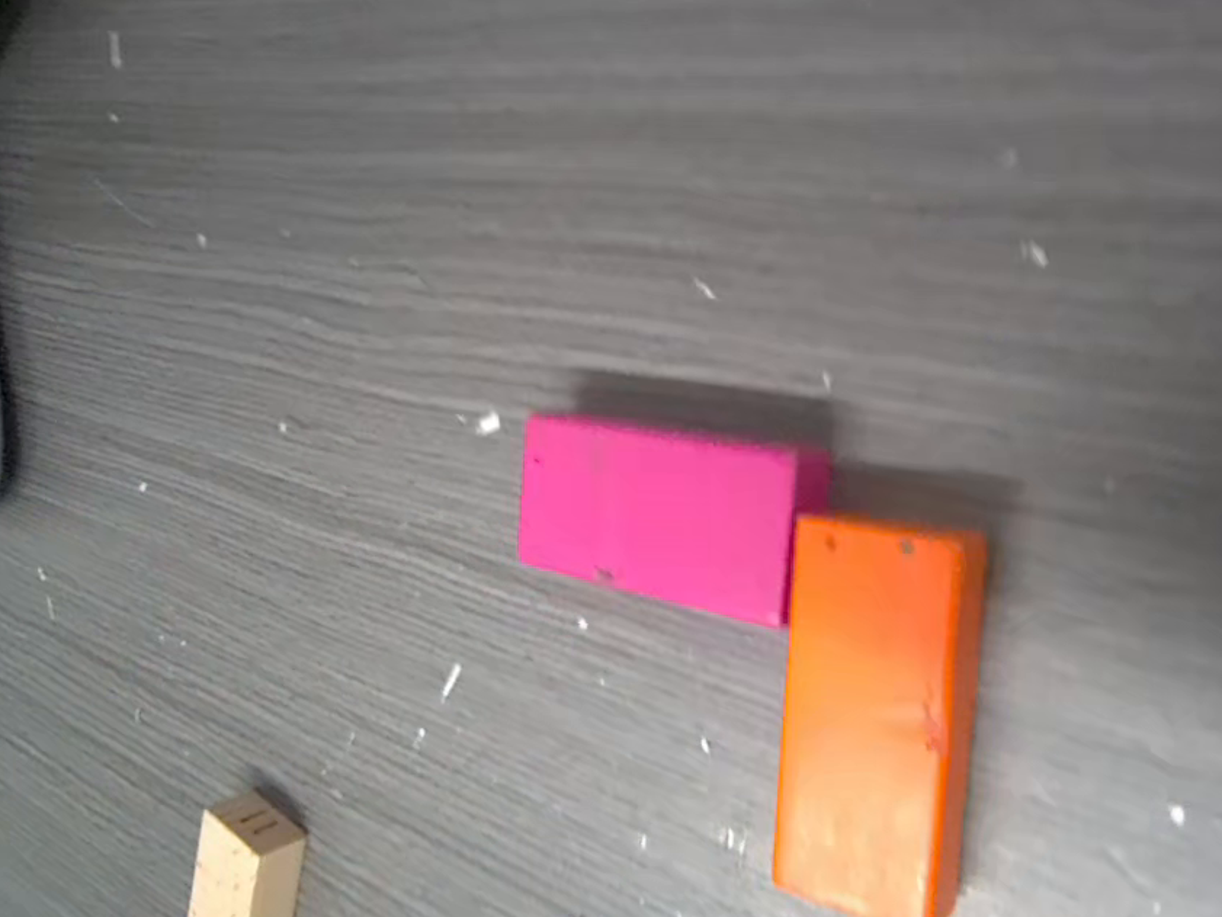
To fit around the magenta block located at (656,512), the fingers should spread 0.028 m.
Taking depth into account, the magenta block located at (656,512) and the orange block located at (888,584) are 0.046 m apart.
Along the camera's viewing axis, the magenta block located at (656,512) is 0.177 m out.
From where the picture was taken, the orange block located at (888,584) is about 0.155 m away.
